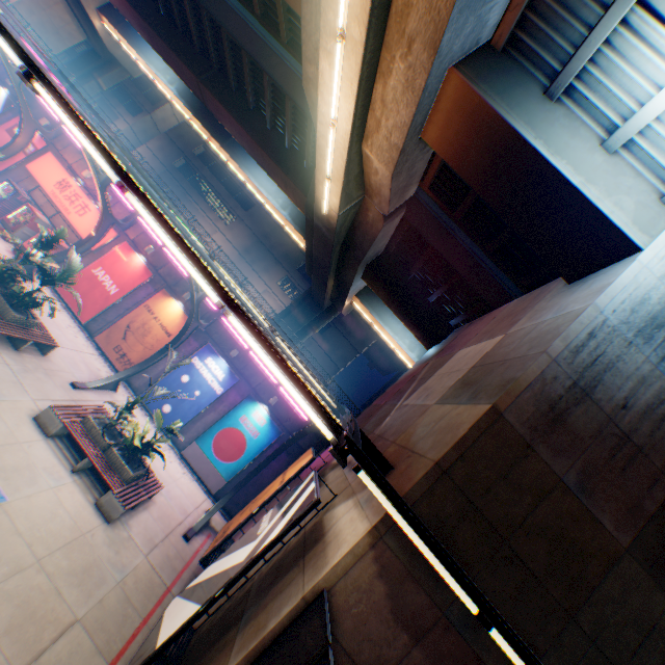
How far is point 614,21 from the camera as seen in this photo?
19.9ft

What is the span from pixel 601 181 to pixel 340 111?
6.76m

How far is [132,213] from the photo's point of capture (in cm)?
1798

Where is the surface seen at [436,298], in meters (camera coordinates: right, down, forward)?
(5.78, -1.87, 18.39)

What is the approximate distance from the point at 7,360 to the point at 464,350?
601 inches

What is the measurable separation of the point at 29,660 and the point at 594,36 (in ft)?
50.6

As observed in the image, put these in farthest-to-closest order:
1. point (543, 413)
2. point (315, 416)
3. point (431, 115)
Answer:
point (431, 115) > point (543, 413) > point (315, 416)

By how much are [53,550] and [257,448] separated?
31.3ft

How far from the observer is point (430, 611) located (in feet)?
17.4

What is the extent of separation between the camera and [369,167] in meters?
11.5

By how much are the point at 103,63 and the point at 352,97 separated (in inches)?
1484

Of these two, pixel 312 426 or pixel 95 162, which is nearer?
pixel 312 426

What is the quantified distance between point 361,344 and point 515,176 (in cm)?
3180

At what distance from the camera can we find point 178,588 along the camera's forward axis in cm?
1005

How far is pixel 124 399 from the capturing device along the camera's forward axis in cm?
1584

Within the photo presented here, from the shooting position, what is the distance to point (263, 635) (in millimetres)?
5098

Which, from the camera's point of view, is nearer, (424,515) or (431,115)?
(424,515)

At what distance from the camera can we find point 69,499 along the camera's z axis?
896cm

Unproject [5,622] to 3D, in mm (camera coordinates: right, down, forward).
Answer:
(-5789, 5145, 5891)

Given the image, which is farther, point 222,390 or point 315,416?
point 222,390

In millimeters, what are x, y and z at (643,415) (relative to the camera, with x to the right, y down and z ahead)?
(5842, 1551, 6242)

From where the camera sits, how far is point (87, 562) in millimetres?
8094

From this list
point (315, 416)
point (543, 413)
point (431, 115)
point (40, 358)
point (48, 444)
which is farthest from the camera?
point (40, 358)
